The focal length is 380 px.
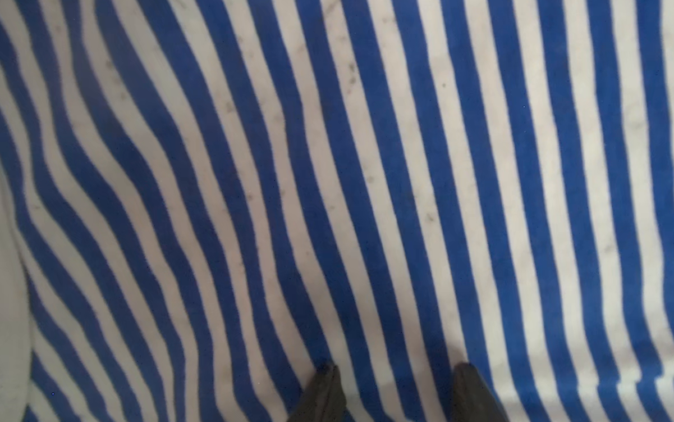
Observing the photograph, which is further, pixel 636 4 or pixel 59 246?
pixel 59 246

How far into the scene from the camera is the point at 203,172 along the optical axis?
0.281ft

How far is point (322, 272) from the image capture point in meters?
0.090

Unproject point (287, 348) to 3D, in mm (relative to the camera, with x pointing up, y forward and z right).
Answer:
(-31, 98, -11)

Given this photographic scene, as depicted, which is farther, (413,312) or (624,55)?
(413,312)

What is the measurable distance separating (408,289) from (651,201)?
5.8 cm

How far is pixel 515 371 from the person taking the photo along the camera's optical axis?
0.093 meters

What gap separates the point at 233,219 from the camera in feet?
0.291

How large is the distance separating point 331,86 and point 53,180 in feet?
0.212

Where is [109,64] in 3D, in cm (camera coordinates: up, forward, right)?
(2.8, 8.2, -4.6)

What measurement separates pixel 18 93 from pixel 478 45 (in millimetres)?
95

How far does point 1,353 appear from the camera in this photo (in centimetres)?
10.7

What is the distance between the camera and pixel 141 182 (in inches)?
3.51

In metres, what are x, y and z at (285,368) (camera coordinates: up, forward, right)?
(-0.036, 0.099, -0.012)

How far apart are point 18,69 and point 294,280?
7.0 cm

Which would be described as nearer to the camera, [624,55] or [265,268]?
[624,55]

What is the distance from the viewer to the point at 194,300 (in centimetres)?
9.7

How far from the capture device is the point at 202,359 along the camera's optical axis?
10.1 centimetres

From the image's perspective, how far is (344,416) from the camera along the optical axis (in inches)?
3.92

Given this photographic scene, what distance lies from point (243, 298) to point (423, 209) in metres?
0.047

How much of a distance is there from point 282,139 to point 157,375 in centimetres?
6.6
